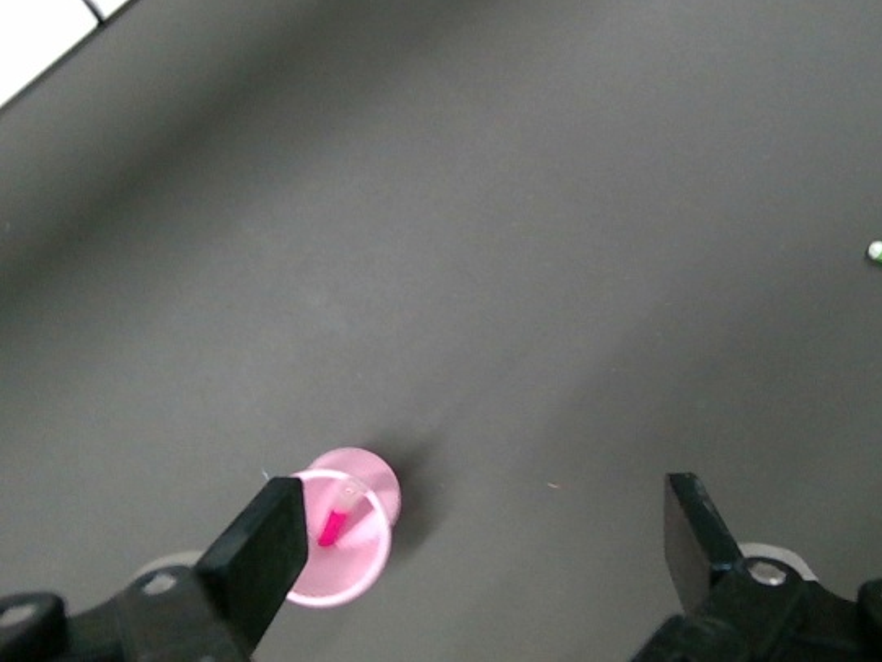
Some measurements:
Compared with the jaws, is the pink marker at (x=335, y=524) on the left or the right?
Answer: It's left for the pink marker at (x=335, y=524).
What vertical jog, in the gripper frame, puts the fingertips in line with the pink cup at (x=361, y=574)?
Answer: The gripper's vertical error to the pink cup at (x=361, y=574), expressed in its own frame, is 16.6 cm down.
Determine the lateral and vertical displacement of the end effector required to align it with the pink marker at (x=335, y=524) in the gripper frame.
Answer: The gripper should go 13.9 cm left and 15.7 cm down.
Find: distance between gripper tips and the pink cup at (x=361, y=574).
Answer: Roughly 32.3 cm.
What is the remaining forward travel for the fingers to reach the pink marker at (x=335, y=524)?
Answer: Roughly 31.0 cm ahead of the tips.
